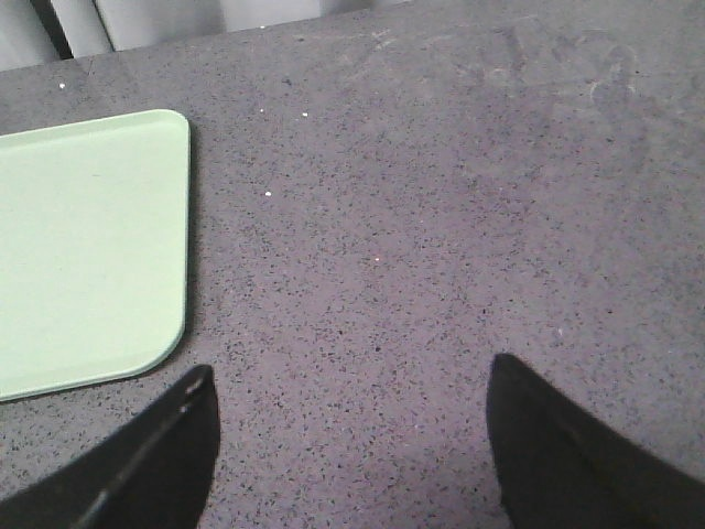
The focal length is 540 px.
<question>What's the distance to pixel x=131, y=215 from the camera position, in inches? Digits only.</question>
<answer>17.0</answer>
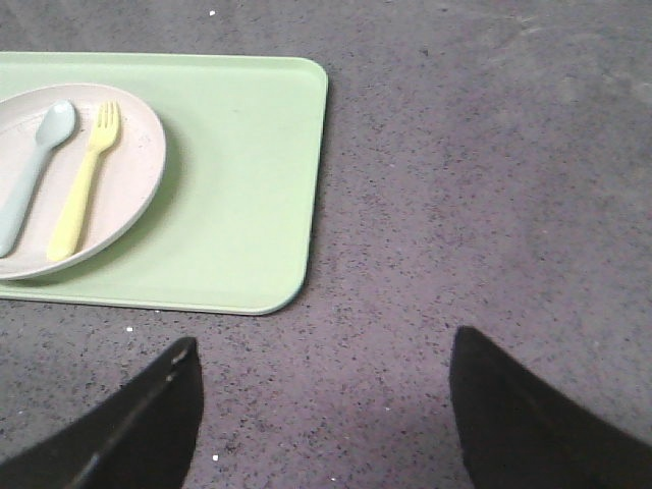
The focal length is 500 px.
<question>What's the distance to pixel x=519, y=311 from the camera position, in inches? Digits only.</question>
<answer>13.4</answer>
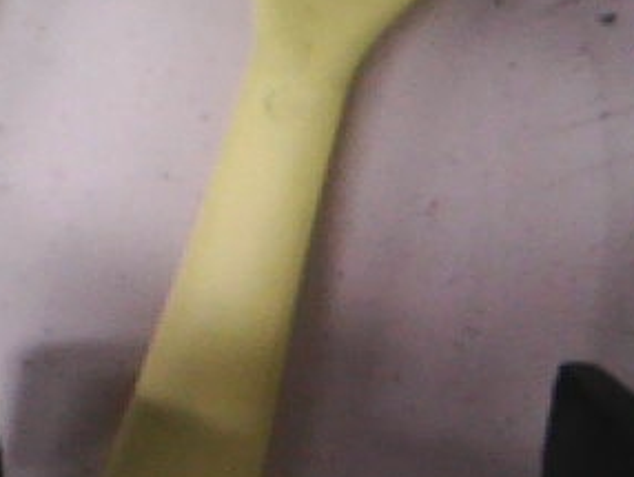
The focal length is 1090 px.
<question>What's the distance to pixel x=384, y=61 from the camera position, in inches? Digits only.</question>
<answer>5.1</answer>
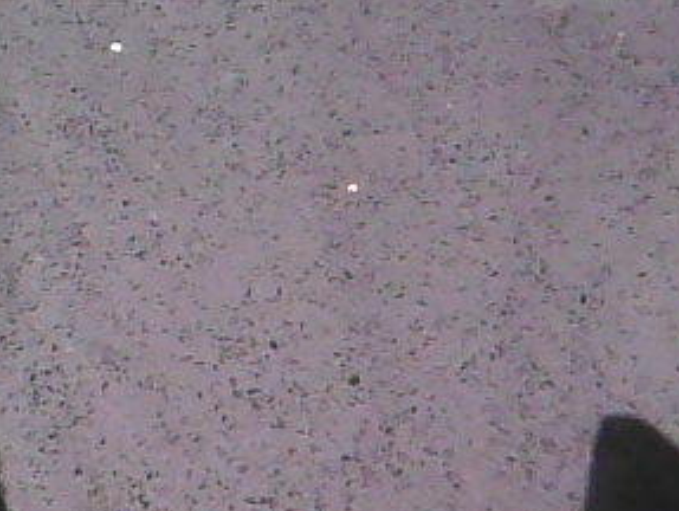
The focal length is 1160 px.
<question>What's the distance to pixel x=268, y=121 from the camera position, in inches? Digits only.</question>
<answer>15.8</answer>
